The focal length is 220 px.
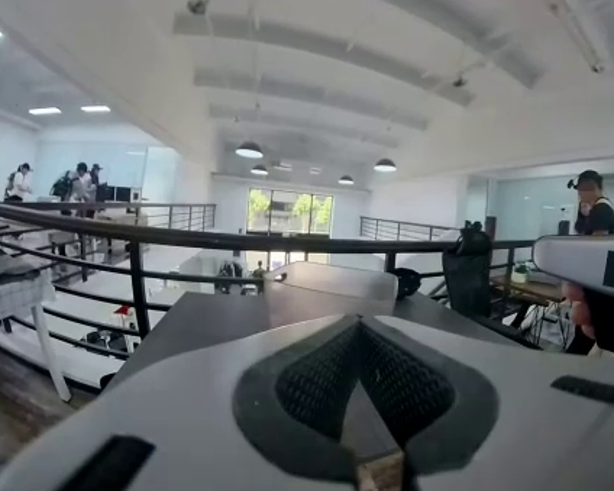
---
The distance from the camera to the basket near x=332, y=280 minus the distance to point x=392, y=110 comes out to -11 ft.
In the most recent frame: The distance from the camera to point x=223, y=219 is 23 ft.
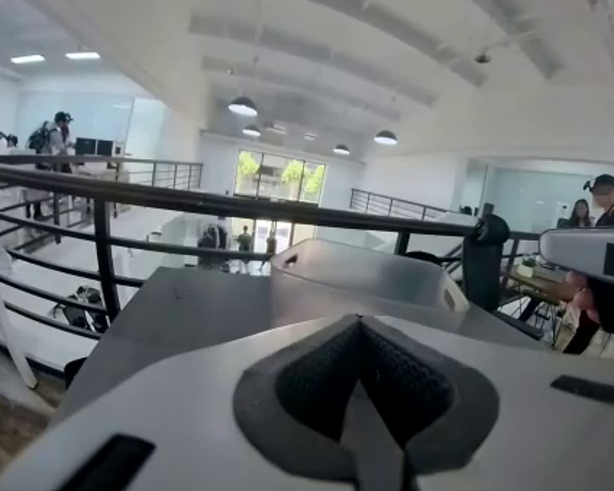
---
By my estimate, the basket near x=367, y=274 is 2 ft from the camera.
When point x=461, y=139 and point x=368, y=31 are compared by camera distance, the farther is point x=461, y=139.
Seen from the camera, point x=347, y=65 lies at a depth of 11 ft.
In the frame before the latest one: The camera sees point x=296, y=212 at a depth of 23 ft.
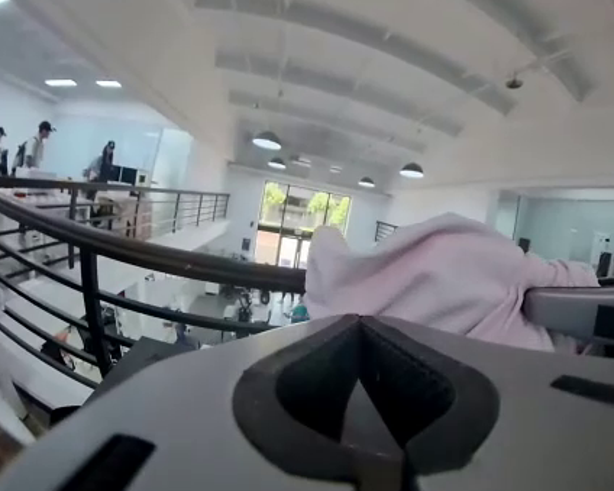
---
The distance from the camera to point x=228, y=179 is 22 ft.
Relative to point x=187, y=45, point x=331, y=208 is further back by 15 ft.
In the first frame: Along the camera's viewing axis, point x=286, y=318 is 2 ft out.
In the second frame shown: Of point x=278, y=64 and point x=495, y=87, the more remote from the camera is point x=278, y=64.
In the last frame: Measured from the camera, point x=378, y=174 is 21 ft away.
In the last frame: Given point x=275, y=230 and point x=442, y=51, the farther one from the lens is point x=275, y=230.
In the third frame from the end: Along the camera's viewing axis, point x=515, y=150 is 8 ft out.
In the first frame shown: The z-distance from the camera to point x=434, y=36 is 6 ft.
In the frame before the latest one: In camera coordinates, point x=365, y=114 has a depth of 18 ft.
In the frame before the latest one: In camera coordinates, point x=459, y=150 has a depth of 12 ft.
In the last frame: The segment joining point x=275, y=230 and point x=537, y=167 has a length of 22 ft.
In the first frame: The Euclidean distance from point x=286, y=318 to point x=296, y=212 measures 22 ft.
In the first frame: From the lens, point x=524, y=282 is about 4 ft away.
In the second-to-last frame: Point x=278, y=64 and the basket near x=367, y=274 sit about 17 ft from each other.
